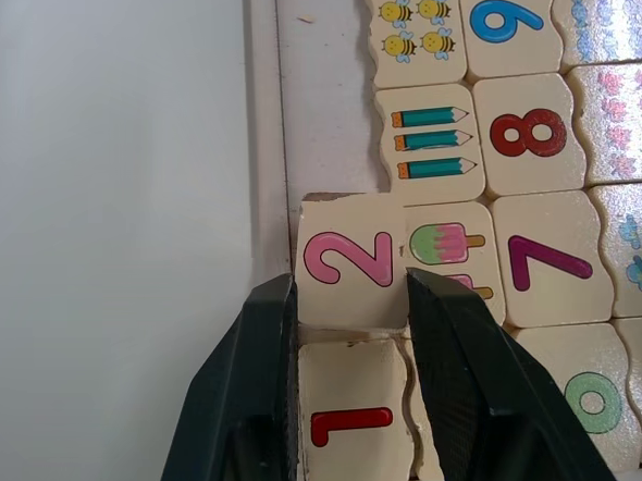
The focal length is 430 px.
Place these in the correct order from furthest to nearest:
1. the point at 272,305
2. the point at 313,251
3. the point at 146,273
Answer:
the point at 146,273
the point at 313,251
the point at 272,305

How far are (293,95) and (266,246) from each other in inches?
1.86

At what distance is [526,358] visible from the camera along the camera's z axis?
0.068 m

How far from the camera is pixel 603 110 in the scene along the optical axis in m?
0.121

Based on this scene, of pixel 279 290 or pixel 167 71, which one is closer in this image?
pixel 279 290

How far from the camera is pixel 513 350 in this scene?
0.069 metres

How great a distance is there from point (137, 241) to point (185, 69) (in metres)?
0.057

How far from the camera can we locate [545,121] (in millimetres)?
121

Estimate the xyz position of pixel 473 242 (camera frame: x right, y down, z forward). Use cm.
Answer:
(4.1, 0.0, 11.6)

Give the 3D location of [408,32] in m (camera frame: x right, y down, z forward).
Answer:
(0.026, -0.063, 0.128)

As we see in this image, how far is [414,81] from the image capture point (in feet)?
0.411

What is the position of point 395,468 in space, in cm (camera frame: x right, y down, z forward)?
(1.9, 5.7, 10.7)

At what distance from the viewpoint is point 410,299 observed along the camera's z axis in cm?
9.7

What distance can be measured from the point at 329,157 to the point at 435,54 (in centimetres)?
4.4

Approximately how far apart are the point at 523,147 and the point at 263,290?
3.28 inches

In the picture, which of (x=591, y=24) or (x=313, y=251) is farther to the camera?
(x=591, y=24)

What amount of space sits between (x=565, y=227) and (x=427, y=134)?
0.148 ft

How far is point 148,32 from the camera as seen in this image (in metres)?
0.138

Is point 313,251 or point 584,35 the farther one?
point 584,35

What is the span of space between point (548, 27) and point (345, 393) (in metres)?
0.120

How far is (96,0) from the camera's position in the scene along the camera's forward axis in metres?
0.141

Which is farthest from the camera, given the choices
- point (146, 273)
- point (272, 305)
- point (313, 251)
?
point (146, 273)

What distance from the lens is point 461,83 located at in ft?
0.412
